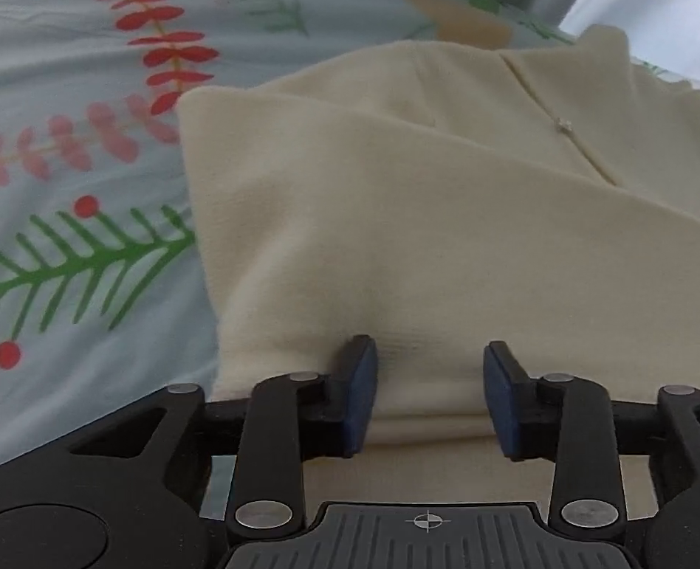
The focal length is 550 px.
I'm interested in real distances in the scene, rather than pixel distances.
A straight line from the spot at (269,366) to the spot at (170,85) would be 14.3cm long.
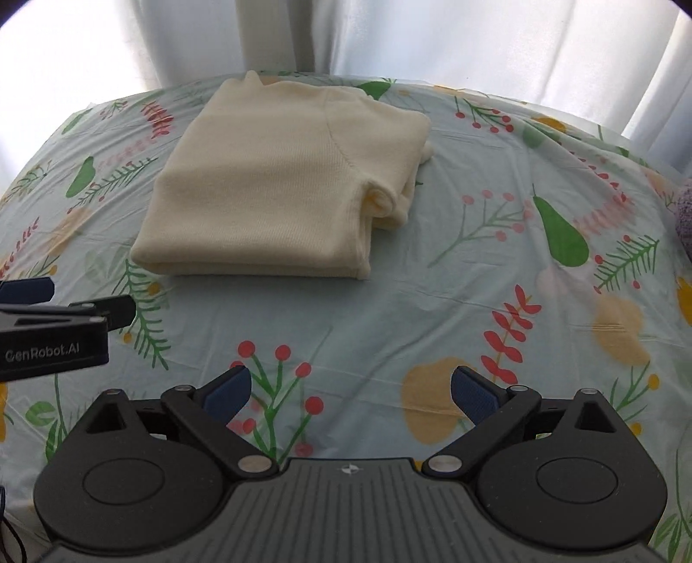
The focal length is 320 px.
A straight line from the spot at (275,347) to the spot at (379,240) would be 11.5cm long.
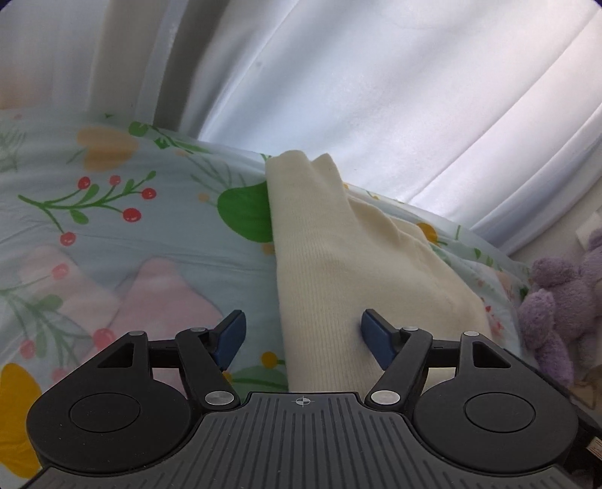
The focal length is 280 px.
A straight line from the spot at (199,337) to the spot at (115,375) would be 3.6cm long.
